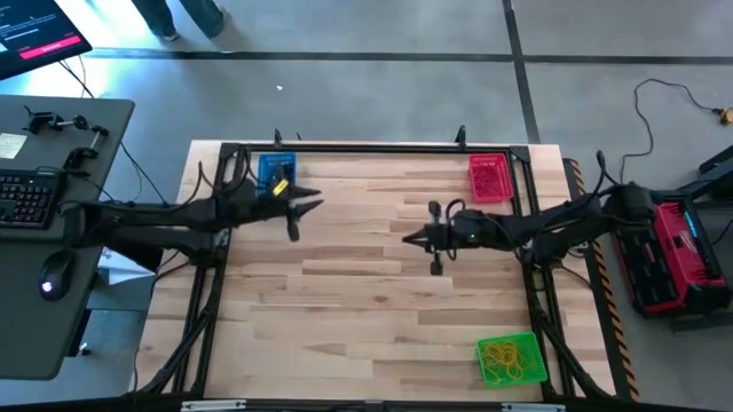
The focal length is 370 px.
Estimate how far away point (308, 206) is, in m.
0.86
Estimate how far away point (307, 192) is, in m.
0.88
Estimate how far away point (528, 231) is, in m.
0.78
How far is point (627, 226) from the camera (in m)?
0.68
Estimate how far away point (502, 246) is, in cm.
81.2
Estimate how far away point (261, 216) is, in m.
0.83
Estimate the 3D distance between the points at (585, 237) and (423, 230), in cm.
35.9
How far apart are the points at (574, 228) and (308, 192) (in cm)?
61.9
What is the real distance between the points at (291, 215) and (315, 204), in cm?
6.8
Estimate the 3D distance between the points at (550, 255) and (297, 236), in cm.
61.0
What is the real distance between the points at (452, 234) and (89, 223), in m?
0.77
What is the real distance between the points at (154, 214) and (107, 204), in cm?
8.4
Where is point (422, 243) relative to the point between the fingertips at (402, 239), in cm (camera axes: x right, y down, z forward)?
4.4, 0.4, -4.3
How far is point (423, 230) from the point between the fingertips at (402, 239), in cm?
6.9
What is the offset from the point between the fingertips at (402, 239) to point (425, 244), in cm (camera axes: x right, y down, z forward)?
5.0, 0.6, -5.6
